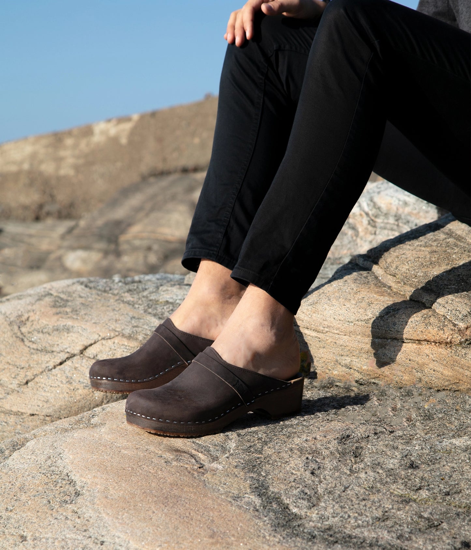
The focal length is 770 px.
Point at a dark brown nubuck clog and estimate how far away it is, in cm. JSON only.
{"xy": [211, 398], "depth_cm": 111.0}
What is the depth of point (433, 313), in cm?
130.2
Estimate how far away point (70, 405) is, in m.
1.423
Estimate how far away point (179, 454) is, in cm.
108.0
